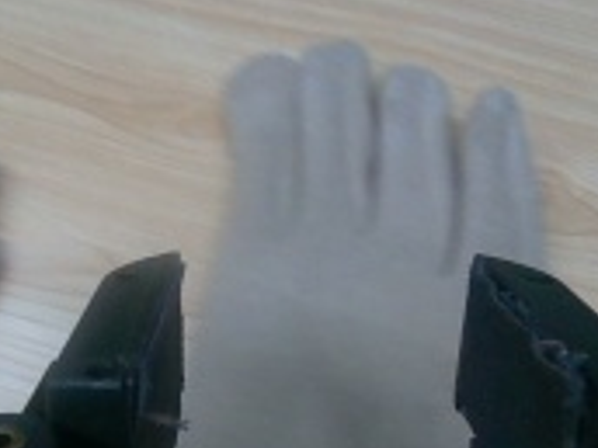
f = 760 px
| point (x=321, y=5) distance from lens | 11.1 inches. |
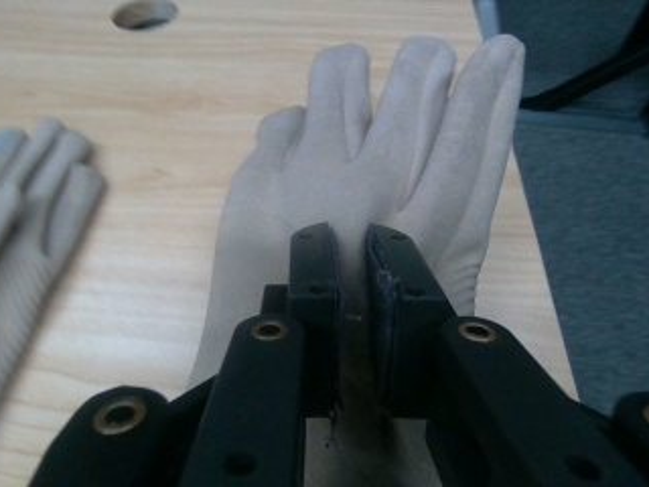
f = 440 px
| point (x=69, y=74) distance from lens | 11.2 inches. |
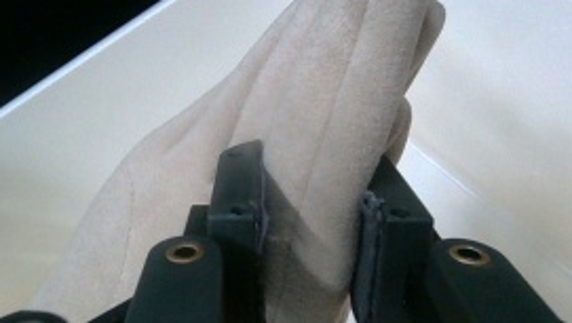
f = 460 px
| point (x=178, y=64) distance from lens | 9.2 inches. |
